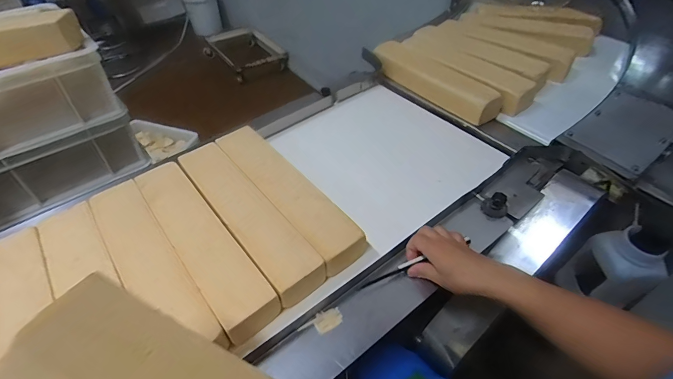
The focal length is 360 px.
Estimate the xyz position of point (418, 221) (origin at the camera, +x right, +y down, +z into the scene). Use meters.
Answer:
(0.239, 0.093, 1.047)

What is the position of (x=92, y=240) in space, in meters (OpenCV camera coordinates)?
(-0.367, 0.077, 0.542)

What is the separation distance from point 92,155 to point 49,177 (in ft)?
0.30

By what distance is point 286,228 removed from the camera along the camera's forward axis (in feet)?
1.80

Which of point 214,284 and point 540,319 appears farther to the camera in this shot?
point 214,284

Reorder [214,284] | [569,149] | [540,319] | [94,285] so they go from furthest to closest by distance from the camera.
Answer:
1. [569,149]
2. [214,284]
3. [540,319]
4. [94,285]

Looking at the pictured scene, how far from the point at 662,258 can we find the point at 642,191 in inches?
5.07

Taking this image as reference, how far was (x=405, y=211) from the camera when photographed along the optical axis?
1069mm

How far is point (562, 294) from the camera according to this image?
1.417ft

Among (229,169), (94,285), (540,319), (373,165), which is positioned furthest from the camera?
(373,165)

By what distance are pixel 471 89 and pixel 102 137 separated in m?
0.82

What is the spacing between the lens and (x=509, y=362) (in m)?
1.12

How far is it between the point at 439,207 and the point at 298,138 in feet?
1.53

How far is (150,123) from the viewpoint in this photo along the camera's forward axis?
5.937ft

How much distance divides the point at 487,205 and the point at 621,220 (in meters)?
0.28

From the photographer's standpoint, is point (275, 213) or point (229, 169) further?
point (229, 169)

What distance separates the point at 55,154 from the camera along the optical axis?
0.74 m

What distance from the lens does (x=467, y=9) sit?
1122 mm

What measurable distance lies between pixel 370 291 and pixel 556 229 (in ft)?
1.18

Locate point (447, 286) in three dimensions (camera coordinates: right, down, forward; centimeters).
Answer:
(15.2, 13.2, 49.1)

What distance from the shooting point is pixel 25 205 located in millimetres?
735

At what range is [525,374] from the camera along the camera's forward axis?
1.10 metres
